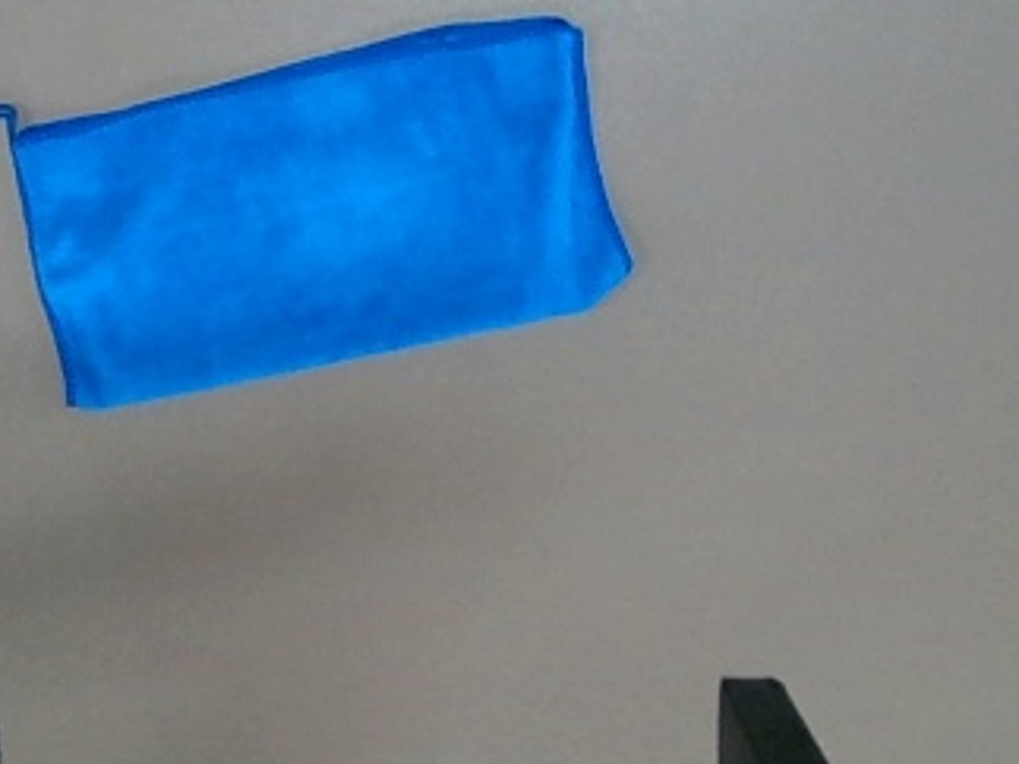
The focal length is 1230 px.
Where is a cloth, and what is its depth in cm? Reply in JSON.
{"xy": [380, 197], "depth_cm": 61.4}
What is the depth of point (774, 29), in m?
0.603
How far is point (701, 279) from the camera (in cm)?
62.0
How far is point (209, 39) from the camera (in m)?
0.604
